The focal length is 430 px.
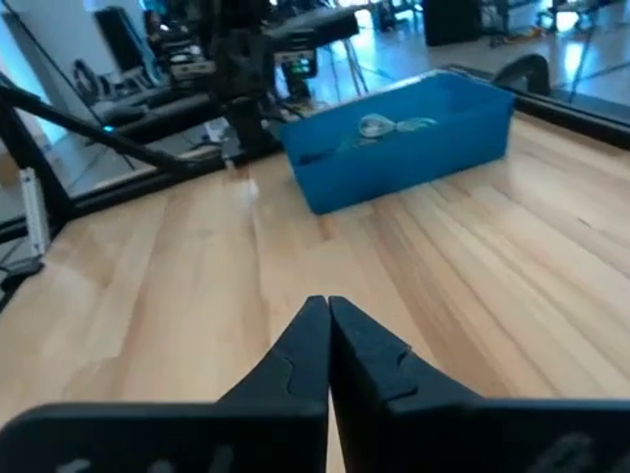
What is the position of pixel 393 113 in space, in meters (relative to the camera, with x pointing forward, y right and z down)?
(0.630, 0.113, -0.179)

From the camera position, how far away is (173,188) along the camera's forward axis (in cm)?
71.6

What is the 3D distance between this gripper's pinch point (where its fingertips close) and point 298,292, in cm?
28.1

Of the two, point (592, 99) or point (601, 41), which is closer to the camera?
point (592, 99)

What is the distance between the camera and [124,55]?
4473 millimetres

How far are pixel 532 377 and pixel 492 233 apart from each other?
15.7 cm

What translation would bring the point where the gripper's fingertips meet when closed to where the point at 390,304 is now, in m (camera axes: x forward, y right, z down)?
(0.236, 0.056, 0.035)

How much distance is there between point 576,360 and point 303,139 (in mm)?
456

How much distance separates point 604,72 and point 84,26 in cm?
476.4

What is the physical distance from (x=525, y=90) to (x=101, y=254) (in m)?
0.669

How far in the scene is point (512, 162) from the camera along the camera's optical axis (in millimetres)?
489

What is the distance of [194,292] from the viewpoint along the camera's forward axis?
16.97 inches

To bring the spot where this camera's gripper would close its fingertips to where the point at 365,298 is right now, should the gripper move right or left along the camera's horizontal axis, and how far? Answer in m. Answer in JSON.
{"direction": "right", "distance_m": 0.038}

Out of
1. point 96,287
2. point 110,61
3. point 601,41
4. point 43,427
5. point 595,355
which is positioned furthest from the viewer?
point 110,61

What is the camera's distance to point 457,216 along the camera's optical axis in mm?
427

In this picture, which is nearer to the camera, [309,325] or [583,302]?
[309,325]

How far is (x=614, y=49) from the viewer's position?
325.7 centimetres

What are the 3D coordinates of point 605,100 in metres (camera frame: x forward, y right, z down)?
(2.561, 1.686, -0.790)

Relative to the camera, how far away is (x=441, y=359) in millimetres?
290

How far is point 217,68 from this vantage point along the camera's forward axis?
495 mm

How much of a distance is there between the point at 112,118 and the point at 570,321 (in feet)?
3.455

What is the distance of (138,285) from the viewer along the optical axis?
47.2cm

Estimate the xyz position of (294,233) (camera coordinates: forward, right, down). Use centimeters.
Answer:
(48.2, -2.4, -0.4)

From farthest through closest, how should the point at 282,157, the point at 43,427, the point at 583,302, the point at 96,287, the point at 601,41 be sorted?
the point at 601,41 → the point at 282,157 → the point at 96,287 → the point at 583,302 → the point at 43,427

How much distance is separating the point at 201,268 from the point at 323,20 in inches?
32.28

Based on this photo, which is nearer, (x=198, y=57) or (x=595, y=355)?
(x=595, y=355)

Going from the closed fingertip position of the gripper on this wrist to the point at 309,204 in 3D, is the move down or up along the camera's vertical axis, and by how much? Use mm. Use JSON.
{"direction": "up", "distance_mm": 57}
